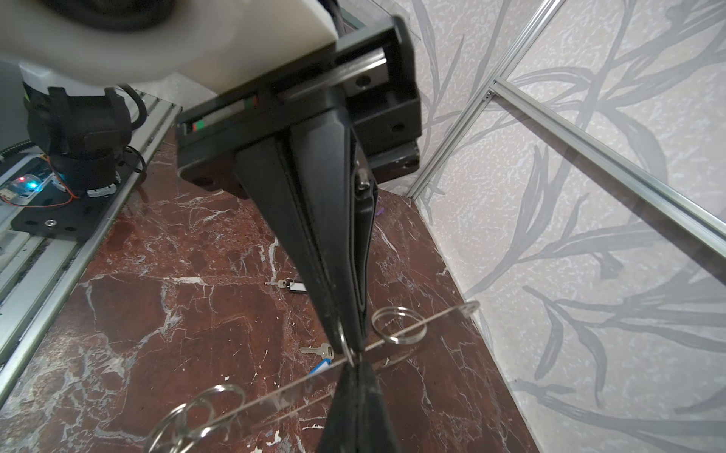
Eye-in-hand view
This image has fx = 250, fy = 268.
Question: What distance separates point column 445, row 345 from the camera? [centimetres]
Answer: 51.4 centimetres.

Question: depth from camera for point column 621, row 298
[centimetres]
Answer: 43.1 centimetres.

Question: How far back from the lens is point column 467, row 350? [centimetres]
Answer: 53.4 centimetres.

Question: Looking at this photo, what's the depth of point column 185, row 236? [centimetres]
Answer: 41.1 centimetres.

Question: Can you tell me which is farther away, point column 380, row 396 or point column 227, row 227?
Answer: Point column 227, row 227.

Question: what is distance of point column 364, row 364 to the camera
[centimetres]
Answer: 8.8 centimetres.

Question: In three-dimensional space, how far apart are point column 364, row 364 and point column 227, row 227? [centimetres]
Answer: 44.1 centimetres.

